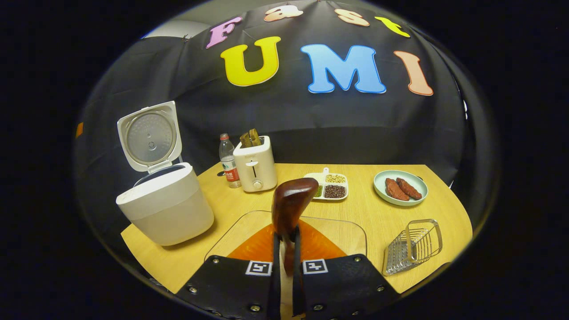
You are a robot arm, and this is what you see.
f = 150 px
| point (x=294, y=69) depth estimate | 50.6 cm |
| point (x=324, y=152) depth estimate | 63.7 cm |
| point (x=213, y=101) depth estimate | 64.1 cm |
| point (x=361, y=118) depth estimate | 52.6 cm |
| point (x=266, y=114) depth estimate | 62.5 cm |
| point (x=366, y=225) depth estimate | 28.6 cm |
